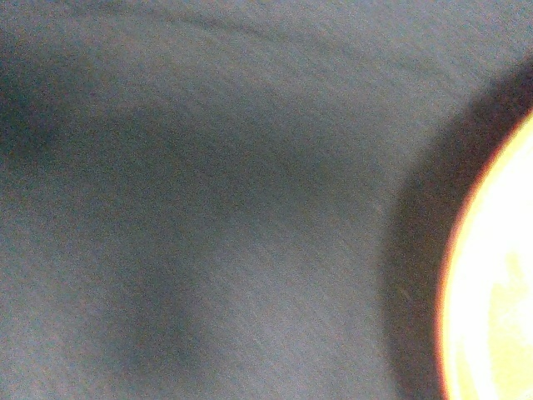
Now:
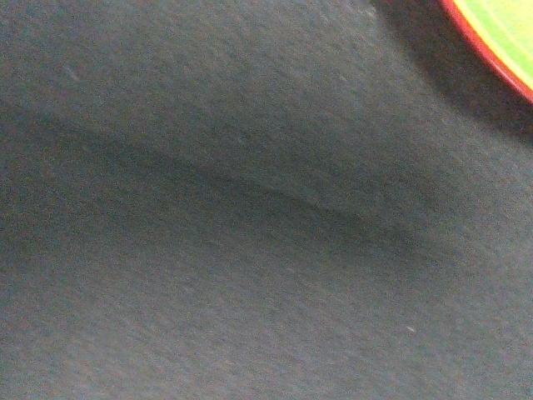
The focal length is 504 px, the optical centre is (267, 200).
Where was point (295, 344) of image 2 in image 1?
out of view
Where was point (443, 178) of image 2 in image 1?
out of view
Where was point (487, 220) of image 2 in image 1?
out of view
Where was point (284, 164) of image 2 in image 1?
out of view
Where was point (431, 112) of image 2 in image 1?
out of view
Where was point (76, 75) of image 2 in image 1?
out of view
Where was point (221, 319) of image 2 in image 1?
out of view
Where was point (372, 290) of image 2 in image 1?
out of view
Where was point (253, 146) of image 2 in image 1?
out of view
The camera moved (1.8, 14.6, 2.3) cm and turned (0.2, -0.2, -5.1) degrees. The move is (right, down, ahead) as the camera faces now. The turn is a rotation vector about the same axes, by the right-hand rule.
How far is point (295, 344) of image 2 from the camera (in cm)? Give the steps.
Same point in image 1: out of view, so can't triangulate
Depth ~ 14.9 cm
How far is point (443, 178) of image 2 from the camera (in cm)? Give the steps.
Same point in image 1: out of view, so can't triangulate
Depth ~ 14.7 cm
